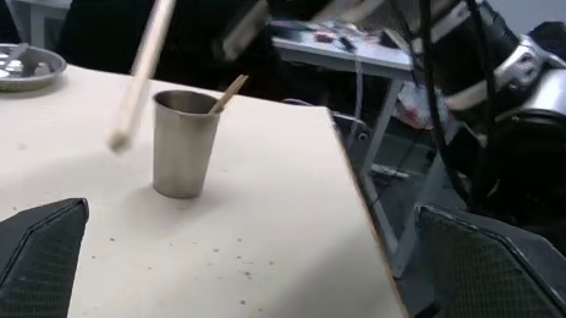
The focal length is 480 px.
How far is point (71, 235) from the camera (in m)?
0.092
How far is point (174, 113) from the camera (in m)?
0.411
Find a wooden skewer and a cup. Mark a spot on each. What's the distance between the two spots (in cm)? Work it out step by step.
Wooden skewer: at (220, 104), depth: about 42.7 cm
Cup: at (185, 126), depth: about 41.3 cm
Gap in the image plane: about 3.7 cm
Depth gap = 42.7 - 41.3 = 1.4 cm
Distance = sqrt(gap in the image plane^2 + depth gap^2) = sqrt(3.7^2 + 1.4^2) = 4.0 cm
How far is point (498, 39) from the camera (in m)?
0.306
